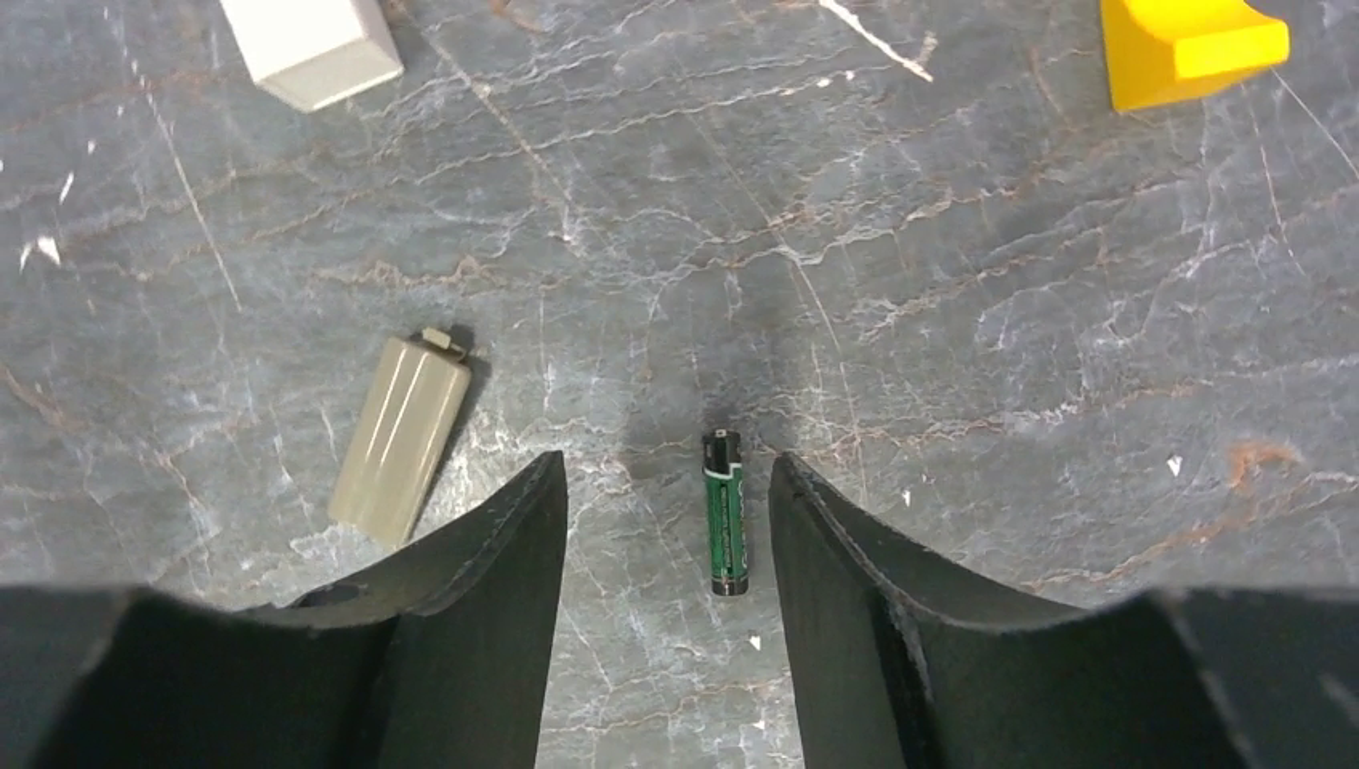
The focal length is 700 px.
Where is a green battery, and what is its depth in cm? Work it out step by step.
Position in the image: (723, 439)
Endpoints: (720, 429), (730, 594)
Span in pixels = sqrt((730 - 720)**2 + (594 - 429)**2) = 165 px
Actual span ~ 4.3 cm
Distance from the camera = focal length * actual span / span in pixels = 700 * 4.3 / 165 = 18.2 cm
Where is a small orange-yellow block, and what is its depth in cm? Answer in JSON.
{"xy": [1186, 47], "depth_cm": 15.5}
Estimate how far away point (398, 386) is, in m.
0.18
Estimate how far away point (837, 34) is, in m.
0.18
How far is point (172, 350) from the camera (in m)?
0.19
